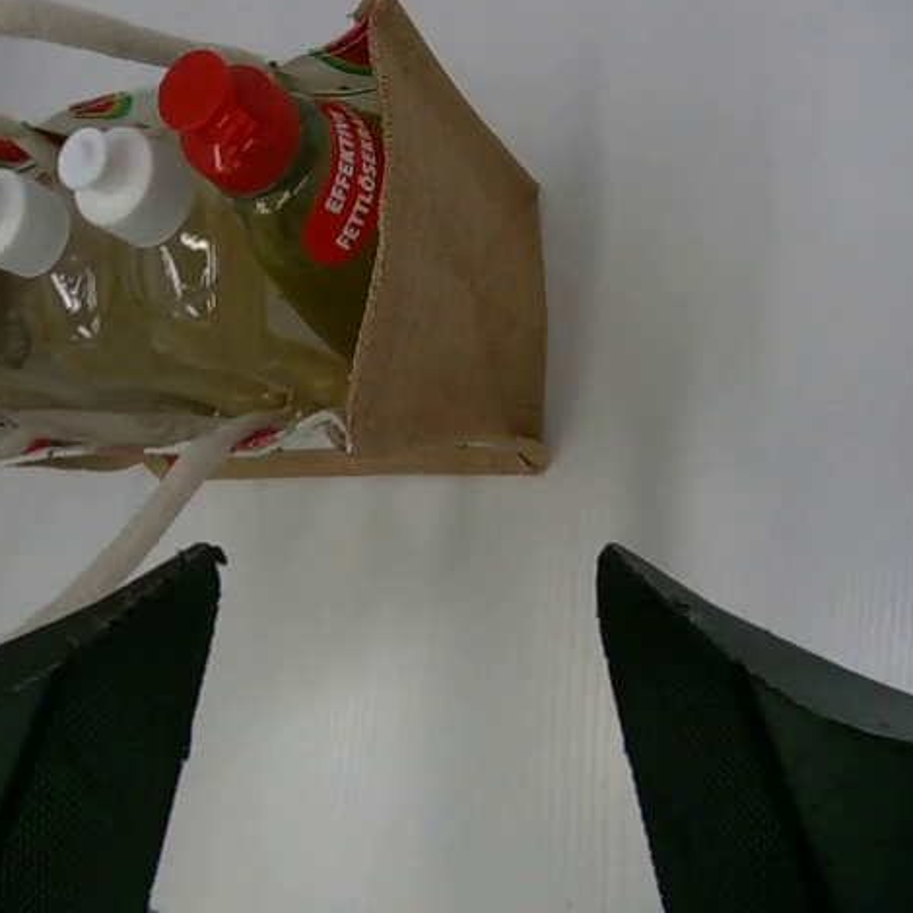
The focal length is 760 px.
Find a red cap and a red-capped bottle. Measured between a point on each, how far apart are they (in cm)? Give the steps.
Red cap: at (236, 117), depth ≈ 17.7 cm
Red-capped bottle: at (296, 160), depth ≈ 19.5 cm
Difference in the image plane ≈ 1.2 cm
Depth difference = 19.5 - 17.7 = 1.8 cm
Total distance = sqrt(difference in the image plane^2 + depth difference^2) = sqrt(1.2^2 + 1.8^2) = 2.2 cm
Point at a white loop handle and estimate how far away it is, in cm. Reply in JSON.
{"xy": [204, 451], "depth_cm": 21.3}
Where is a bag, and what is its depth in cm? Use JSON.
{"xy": [447, 383], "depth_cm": 25.7}
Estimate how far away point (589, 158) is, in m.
0.35
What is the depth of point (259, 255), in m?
0.23
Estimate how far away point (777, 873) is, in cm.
7.5
